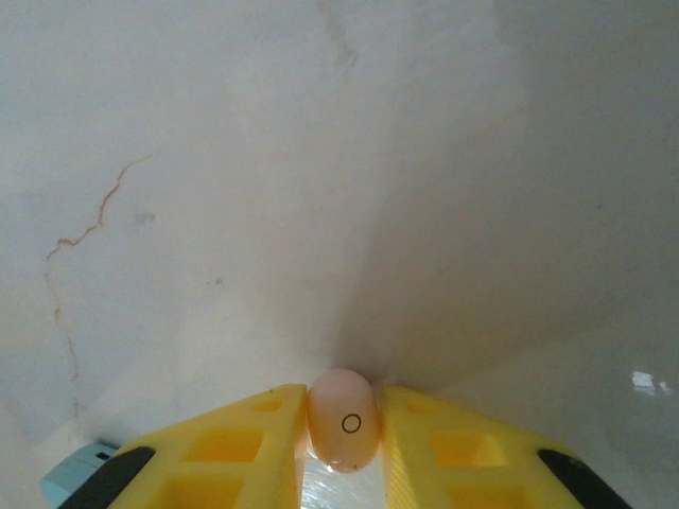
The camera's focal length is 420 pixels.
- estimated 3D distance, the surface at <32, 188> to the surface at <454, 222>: 120 mm
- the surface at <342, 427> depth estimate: 82 mm
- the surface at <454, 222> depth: 67 mm
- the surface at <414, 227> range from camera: 70 mm
